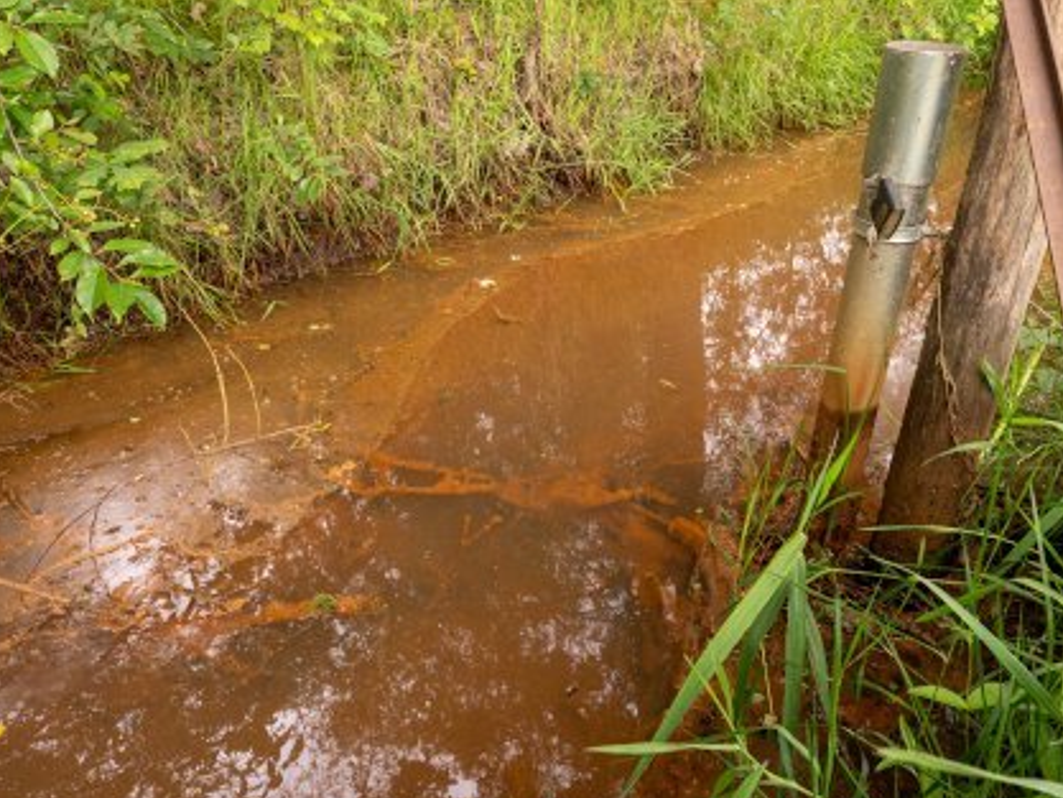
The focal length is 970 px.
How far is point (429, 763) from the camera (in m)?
1.523
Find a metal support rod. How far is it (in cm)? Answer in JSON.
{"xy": [883, 240], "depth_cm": 163.8}
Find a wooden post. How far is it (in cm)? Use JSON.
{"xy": [997, 187], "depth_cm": 148.5}
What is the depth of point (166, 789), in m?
1.472
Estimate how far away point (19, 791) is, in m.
1.455
